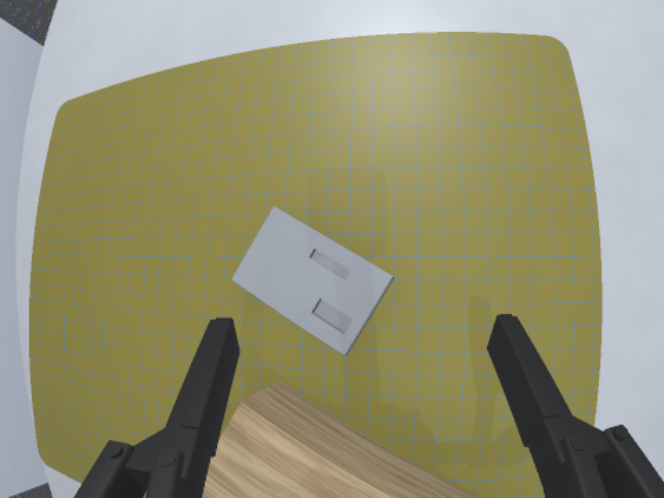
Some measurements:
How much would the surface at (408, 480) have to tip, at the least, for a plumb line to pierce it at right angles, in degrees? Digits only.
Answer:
90
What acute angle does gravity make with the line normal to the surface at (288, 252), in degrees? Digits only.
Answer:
0
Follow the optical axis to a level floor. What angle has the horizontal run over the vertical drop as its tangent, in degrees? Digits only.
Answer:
15
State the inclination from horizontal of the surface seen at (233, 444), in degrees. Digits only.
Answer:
0
